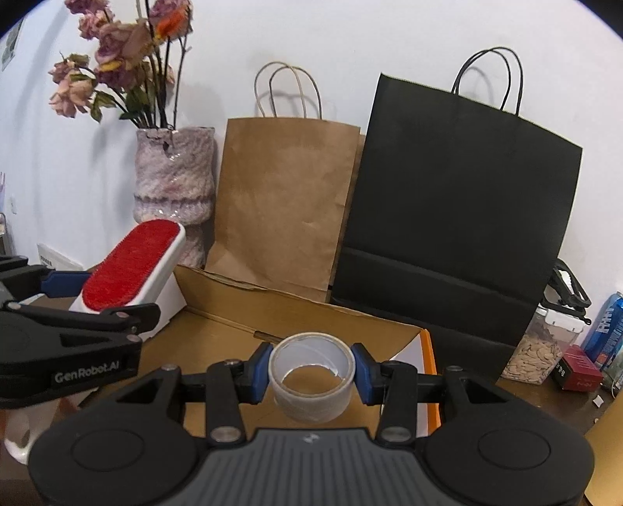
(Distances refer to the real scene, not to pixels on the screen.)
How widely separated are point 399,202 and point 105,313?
27.3 cm

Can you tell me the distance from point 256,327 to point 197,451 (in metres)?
0.30

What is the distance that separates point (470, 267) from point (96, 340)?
324 mm

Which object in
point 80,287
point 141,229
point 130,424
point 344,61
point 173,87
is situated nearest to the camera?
point 130,424

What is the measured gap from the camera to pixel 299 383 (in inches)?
11.44

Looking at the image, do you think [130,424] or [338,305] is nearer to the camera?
[130,424]

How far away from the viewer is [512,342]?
0.29 metres

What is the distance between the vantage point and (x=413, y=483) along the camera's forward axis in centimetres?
4.1

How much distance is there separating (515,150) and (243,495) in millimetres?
335

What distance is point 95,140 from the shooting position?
1.608 feet

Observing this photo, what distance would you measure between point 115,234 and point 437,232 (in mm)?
678

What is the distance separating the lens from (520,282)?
265mm

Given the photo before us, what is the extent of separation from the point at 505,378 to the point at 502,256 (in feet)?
0.62

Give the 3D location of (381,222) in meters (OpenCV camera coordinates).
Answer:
(0.073, -0.062, 0.295)

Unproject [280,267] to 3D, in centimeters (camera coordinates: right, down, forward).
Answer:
(-4.3, -1.7, 37.9)

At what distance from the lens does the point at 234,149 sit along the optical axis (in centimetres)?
37.8

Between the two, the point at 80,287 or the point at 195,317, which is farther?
the point at 195,317

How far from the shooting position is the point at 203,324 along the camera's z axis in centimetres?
34.5

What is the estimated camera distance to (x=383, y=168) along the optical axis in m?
0.27

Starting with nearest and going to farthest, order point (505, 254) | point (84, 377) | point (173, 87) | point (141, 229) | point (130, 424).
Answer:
point (130, 424), point (84, 377), point (141, 229), point (505, 254), point (173, 87)

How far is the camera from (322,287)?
1.219 feet

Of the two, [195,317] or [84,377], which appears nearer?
[84,377]

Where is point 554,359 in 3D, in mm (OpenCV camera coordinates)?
(343, 111, 292)
